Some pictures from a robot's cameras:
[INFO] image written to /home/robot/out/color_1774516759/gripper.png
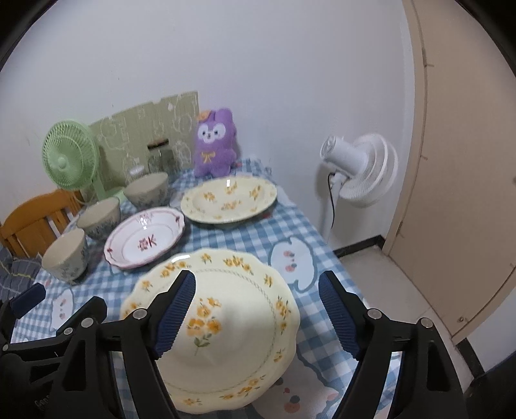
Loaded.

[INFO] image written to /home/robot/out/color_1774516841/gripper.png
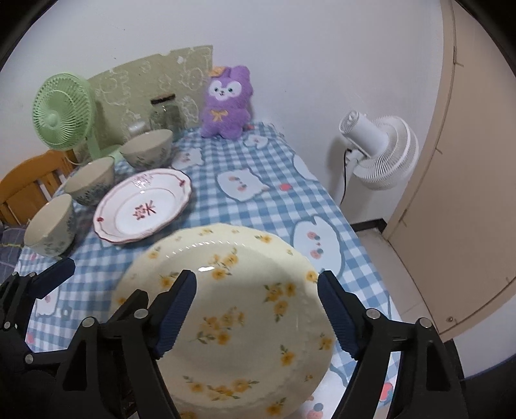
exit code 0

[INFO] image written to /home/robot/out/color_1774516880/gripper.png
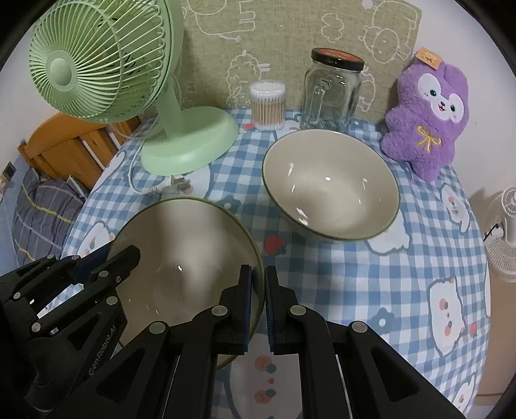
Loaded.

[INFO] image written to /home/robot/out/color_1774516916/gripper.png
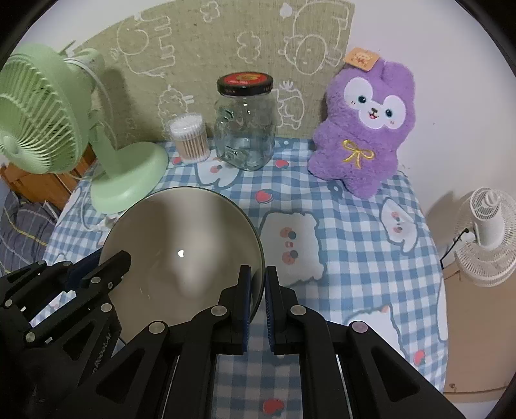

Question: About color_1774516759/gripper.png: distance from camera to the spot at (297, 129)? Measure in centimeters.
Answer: Its depth is about 68.1 centimetres.

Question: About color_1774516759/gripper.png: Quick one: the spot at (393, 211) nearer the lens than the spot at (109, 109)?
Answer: No

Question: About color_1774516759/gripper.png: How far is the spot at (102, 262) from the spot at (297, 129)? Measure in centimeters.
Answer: About 73.9 centimetres, straight-line.

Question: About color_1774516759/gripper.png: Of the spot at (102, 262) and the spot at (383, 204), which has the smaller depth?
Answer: Looks like the spot at (102, 262).

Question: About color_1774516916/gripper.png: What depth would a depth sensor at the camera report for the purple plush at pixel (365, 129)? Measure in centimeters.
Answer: The purple plush at pixel (365, 129) sits about 20.5 centimetres away.

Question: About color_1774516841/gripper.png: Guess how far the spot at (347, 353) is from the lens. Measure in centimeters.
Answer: About 15.1 centimetres.

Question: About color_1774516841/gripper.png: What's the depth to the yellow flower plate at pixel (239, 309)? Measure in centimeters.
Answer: Somewhere near 18.1 centimetres.

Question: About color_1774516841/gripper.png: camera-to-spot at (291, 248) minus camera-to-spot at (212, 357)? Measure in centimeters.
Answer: I'd say 5.3 centimetres.

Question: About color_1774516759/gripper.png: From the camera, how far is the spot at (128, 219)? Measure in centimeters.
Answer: Its depth is about 37.2 centimetres.

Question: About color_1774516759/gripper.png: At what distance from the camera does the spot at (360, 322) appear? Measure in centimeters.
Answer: The spot at (360, 322) sits about 6.7 centimetres away.

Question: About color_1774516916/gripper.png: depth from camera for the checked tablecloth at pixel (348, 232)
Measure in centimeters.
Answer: Close to 24.3 centimetres.

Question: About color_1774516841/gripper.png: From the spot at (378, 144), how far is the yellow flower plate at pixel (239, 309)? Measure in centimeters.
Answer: About 61.4 centimetres apart.

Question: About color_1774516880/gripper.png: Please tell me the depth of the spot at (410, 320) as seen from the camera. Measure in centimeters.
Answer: That's 14.6 centimetres.

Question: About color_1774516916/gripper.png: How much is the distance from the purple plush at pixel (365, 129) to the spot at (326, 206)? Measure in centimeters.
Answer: Close to 11.9 centimetres.

